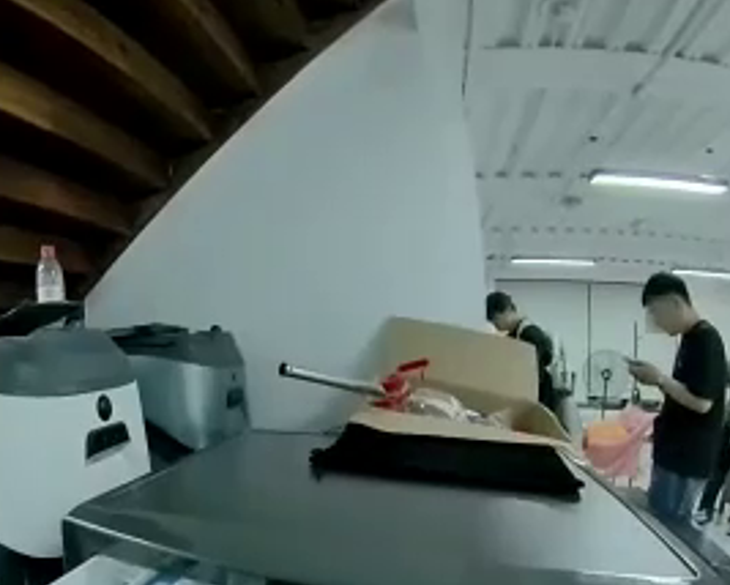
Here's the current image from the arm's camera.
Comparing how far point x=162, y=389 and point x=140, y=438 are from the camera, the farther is point x=162, y=389.
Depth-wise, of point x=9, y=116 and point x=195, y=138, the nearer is point x=9, y=116.
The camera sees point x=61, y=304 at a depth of twenty-six inches.
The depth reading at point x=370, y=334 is sixty-seven inches.
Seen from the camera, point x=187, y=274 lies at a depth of sixty-eight inches.
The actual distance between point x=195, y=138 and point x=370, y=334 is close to forty-two inches.
